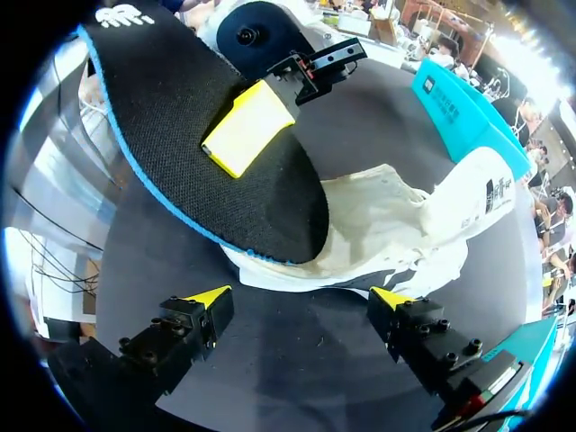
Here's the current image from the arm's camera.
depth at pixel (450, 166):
29.8 centimeters.
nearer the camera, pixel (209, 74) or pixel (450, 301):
Pixel (209, 74).
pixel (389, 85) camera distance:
42.2 centimeters.
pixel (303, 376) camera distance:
15.6 centimeters.
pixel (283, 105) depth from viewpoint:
7.4 centimeters.
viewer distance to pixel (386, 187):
12.7 centimeters.
